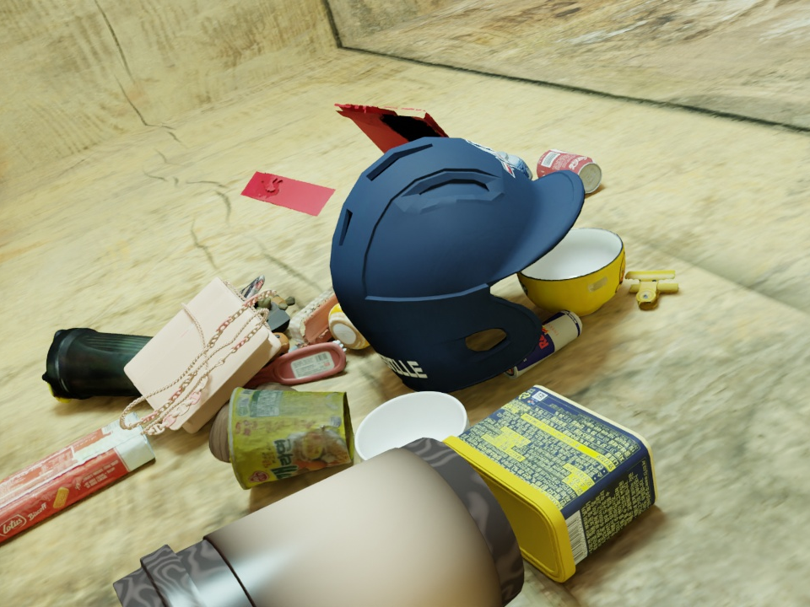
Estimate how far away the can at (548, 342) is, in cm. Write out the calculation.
Endpoints: (505, 373), (580, 320)
Physical size ≈ 9.4 cm
Size in the image = √((580 - 505)² + (373 - 320)²) = 92 px
Focal length ≈ 770 px
Depth = focal length · physical size / size in the image = 770 · 9.4 / 92 = 78.7 cm
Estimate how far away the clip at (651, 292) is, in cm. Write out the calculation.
Endpoints: (629, 289), (678, 289)
Physical size ≈ 5.3 cm
Size in the image = 678 - 629 = 49 px
Depth = focal length · physical size / size in the image = 770 · 5.3 / 49 = 83.3 cm
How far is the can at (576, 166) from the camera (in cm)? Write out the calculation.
Endpoints: (538, 159), (601, 180)
Physical size ≈ 9.6 cm
Size in the image = √((601 - 538)² + (180 - 159)²) = 66 px
Depth = focal length · physical size / size in the image = 770 · 9.6 / 66 = 112.0 cm
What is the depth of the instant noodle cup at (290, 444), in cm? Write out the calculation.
Endpoints: (228, 438), (352, 438)
Physical size ≈ 12.0 cm
Size in the image = 352 - 228 = 124 px
Depth = focal length · physical size / size in the image = 770 · 12.0 / 124 = 74.5 cm
